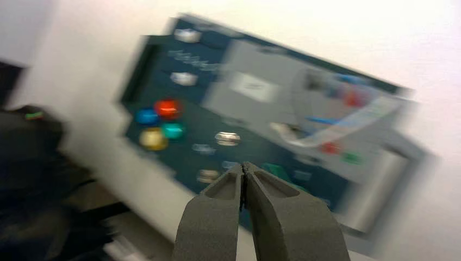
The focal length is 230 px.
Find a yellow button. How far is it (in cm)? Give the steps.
Position in the image: (152, 138)
Edges: (152, 127), (154, 150)
Apparent span = √((154 − 152)² + (150 − 127)²) = 23 px
Physical span ≈ 3.3 cm
Depth = focal length × physical span ÷ apparent span = 230 × 3.3 ÷ 23 = 33.0 cm
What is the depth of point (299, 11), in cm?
28.3
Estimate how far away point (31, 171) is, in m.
0.361
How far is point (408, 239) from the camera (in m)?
0.221
